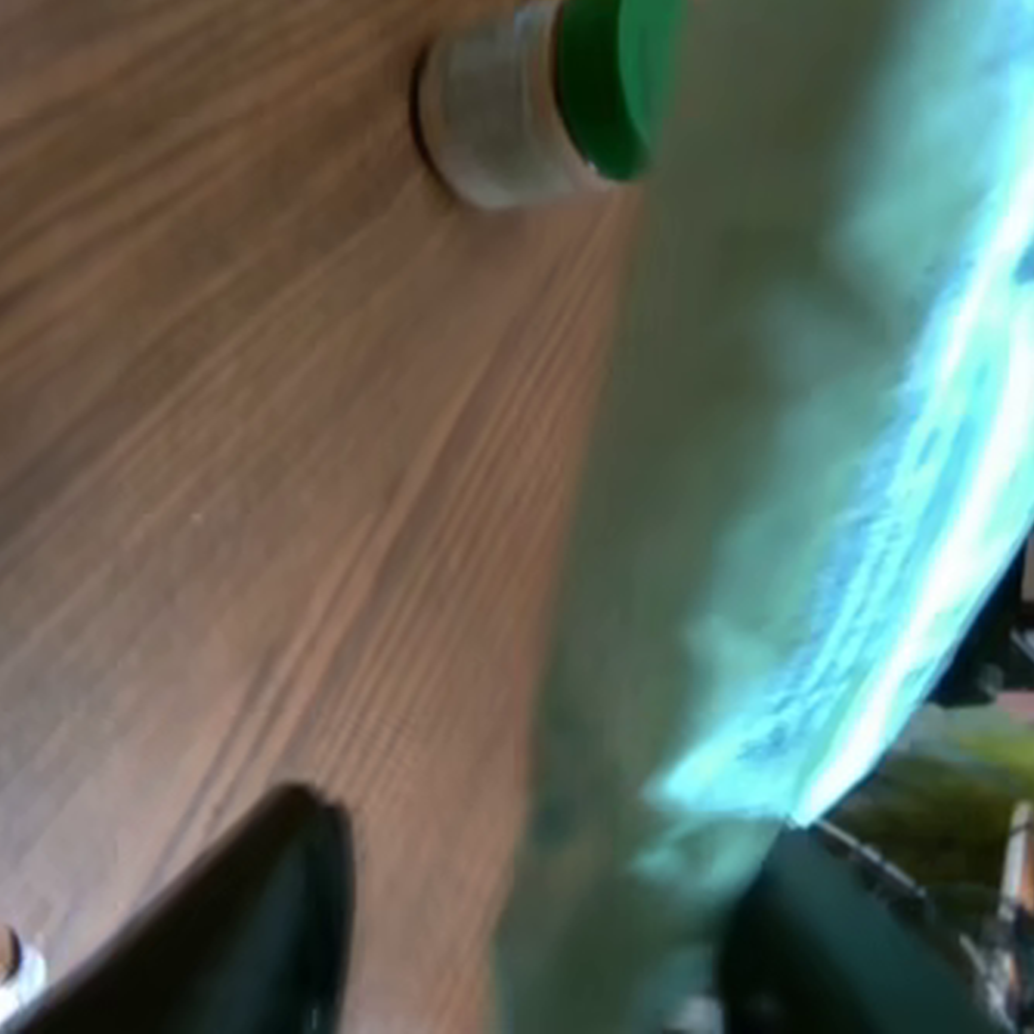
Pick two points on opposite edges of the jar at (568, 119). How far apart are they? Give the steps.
Physical size ~ 6.4 cm
Endpoints: (533, 1), (590, 191)
Apparent size = sqrt((590 - 533)**2 + (191 - 1)**2) = 198 px
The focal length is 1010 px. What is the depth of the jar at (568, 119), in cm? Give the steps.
Depth = focal length * physical size / apparent size = 1010 * 6.4 / 198 = 32.6 cm
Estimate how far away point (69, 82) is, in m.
0.248
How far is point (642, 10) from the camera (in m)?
0.319
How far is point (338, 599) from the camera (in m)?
0.323
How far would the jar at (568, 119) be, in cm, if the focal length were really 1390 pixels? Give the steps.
Depth = focal length * physical size / apparent size = 1390 * 6.4 / 198 = 44.9 cm
